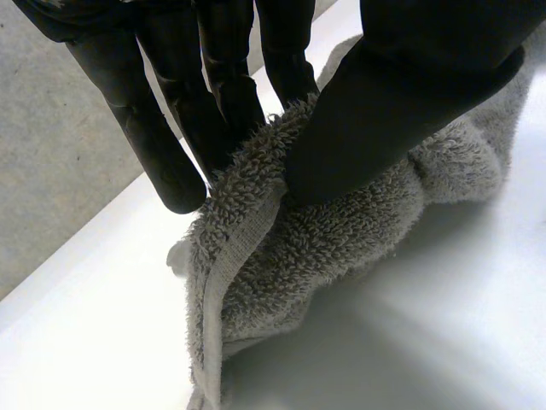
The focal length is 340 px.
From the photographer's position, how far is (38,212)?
2.035ft

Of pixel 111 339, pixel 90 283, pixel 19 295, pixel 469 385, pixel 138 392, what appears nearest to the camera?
pixel 469 385

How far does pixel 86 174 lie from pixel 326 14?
2.163ft

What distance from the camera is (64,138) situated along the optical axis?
24.11 inches

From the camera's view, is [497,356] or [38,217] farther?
[38,217]

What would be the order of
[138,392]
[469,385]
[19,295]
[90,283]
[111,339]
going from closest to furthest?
[469,385] < [138,392] < [111,339] < [90,283] < [19,295]

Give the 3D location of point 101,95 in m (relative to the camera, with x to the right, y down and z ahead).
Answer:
(-0.326, -0.212, 0.627)

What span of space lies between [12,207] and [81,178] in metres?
0.123

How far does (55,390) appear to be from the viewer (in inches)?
12.46

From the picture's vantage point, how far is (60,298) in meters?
0.467

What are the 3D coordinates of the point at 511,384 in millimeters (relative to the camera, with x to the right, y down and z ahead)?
(102, 76, 143)

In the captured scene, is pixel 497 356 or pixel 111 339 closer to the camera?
pixel 497 356

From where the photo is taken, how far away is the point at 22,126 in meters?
0.576

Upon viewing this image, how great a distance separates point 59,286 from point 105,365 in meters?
0.265

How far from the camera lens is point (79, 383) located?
0.302m

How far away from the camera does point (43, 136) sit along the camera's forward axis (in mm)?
595

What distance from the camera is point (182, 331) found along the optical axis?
27.9cm

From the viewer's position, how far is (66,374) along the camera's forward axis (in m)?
0.325

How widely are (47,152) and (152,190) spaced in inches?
8.42

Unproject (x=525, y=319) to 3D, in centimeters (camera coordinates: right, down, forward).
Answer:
(12.1, 5.4, 16.0)

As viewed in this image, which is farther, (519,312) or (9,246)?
(9,246)

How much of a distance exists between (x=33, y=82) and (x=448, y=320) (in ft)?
2.283

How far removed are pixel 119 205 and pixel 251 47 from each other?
450 millimetres
